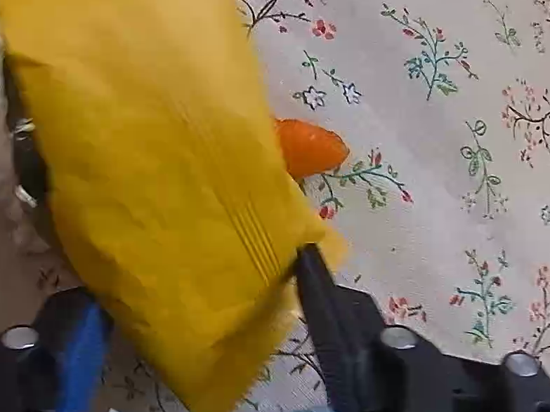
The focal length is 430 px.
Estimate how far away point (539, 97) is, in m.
0.194
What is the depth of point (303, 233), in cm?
10.6
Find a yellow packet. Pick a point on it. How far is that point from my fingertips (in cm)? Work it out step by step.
Where the fingertips would meet: at (216, 268), depth: about 12.9 cm
Yellow packet: at (179, 212), depth: about 9.1 cm
Forward = object depth - fingertip depth = 9.1 - 12.9 = -3.8 cm
Right of the fingertips: about -0.8 cm
Down from the fingertips: about -2.3 cm
Distance = sqrt(forward^2 + right^2 + down^2) = sqrt((-3.8)^2 + (-0.8)^2 + (-2.3)^2) = 4.5 cm
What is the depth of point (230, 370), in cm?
9.9
